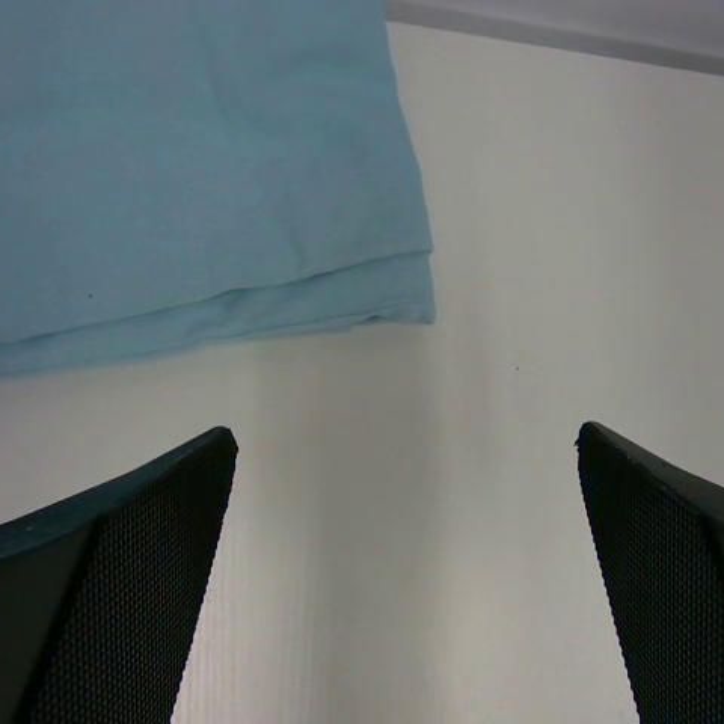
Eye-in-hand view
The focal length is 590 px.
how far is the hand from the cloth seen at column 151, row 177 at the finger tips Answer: Approximately 29.7 centimetres.
